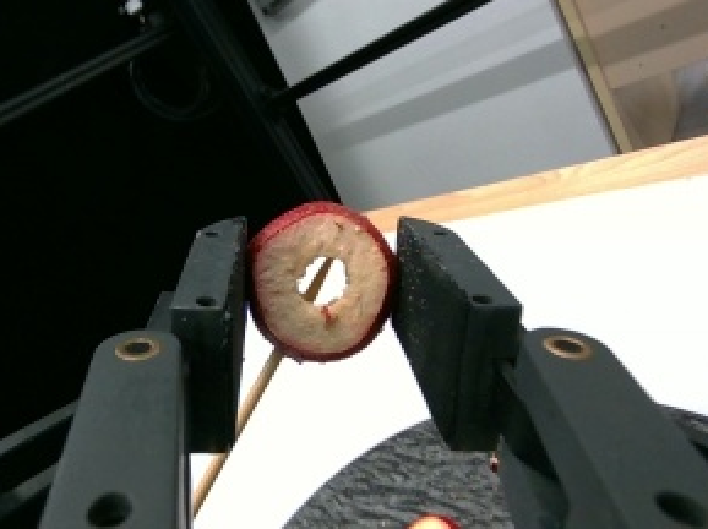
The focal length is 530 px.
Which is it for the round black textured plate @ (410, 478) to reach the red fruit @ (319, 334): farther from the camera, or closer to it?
closer
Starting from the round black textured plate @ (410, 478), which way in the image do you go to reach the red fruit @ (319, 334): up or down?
up
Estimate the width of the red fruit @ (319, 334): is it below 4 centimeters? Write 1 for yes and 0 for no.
1
